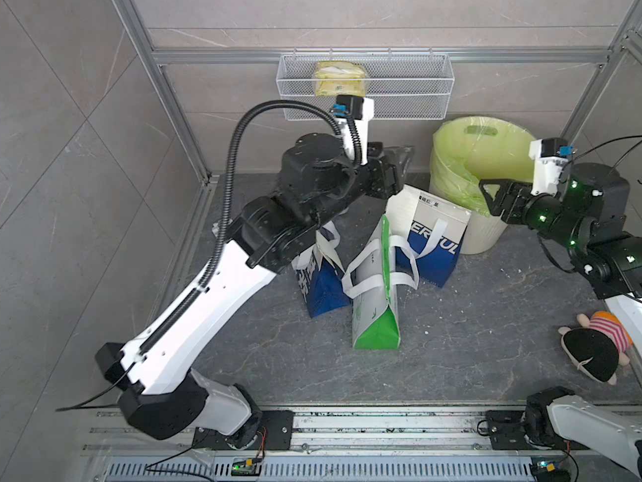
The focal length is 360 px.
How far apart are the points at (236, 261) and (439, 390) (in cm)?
61.6
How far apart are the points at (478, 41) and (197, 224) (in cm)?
96.3
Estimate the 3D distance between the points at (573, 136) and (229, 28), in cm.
104.3
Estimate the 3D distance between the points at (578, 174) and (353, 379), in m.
0.634
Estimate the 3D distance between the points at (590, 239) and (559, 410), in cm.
34.4
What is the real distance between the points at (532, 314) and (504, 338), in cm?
10.8
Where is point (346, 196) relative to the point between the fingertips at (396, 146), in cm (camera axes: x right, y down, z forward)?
-7.8, 8.3, -10.5
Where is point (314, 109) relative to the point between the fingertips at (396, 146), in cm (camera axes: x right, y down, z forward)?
-11.8, -2.8, -12.6
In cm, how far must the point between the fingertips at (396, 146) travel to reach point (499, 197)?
18.7
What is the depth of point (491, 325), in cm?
89.9
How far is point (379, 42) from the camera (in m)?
0.921
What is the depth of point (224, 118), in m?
1.106
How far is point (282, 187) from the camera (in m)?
0.435
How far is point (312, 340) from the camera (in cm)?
87.7
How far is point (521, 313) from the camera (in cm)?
92.0
